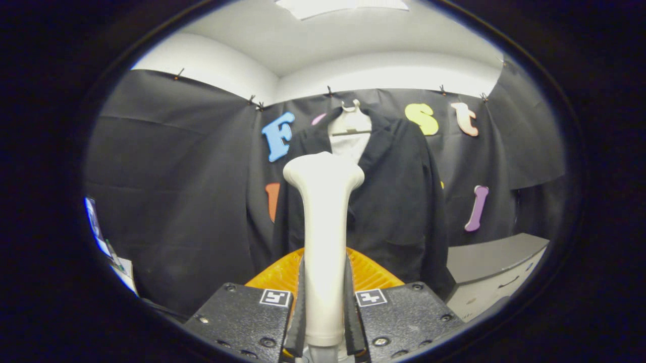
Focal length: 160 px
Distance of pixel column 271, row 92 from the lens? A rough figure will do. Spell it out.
one thousand four hundred twenty-one millimetres
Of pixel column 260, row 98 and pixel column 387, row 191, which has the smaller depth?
pixel column 387, row 191
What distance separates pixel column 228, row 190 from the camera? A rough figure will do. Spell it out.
eight hundred thirty-three millimetres
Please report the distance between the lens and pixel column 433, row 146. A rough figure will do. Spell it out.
seven hundred sixteen millimetres
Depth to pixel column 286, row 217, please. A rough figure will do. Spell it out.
four hundred forty-two millimetres
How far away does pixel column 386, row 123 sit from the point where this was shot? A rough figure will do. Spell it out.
four hundred millimetres
